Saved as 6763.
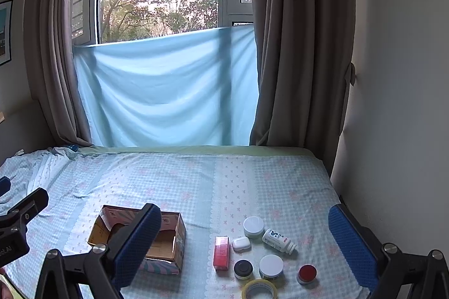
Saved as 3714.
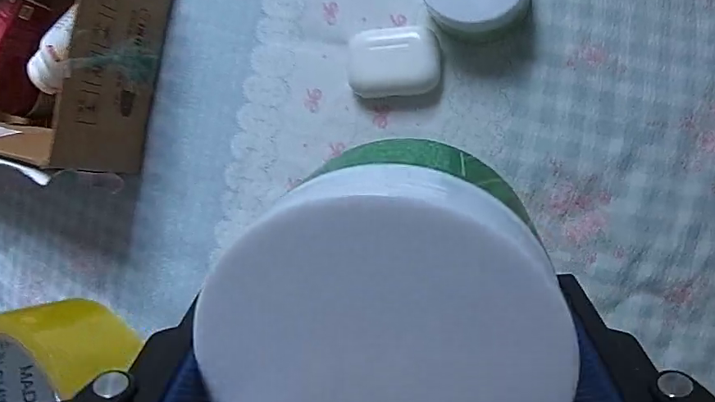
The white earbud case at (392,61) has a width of 6.0 cm.
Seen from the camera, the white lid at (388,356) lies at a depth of 6.8 cm.
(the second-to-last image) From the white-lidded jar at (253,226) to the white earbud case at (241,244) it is 7.2 cm.
